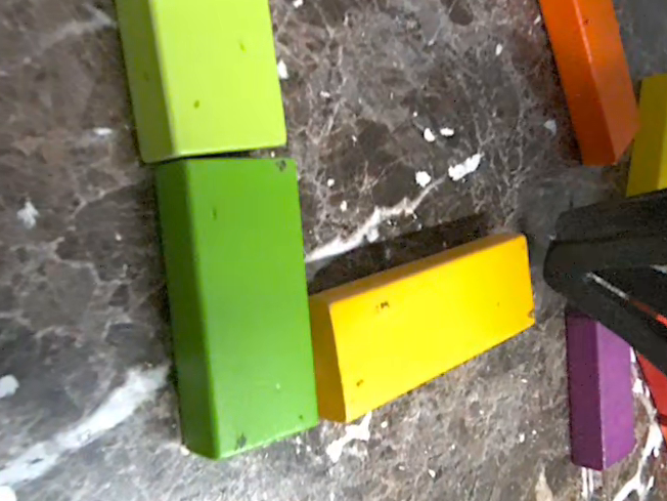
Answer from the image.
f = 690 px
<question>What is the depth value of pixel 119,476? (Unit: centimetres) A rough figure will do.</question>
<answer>15 cm.</answer>
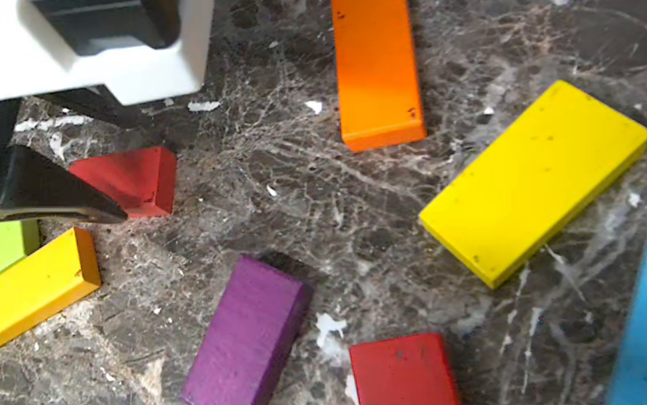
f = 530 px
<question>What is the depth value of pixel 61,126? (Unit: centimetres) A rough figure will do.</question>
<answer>29 cm.</answer>
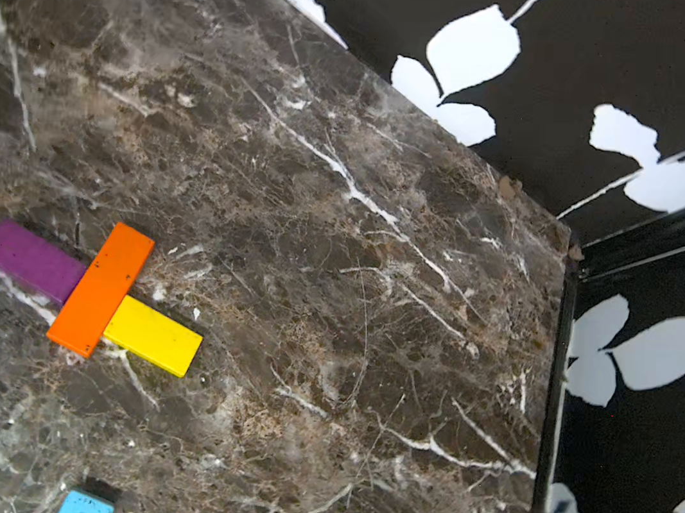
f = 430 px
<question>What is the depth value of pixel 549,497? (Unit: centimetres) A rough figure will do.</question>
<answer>49 cm.</answer>
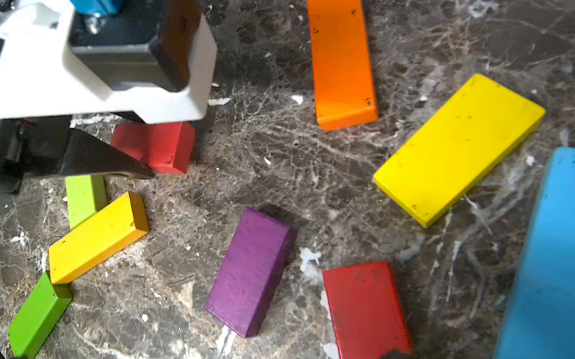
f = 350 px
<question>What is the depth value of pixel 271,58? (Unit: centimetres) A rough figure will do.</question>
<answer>24 cm.</answer>
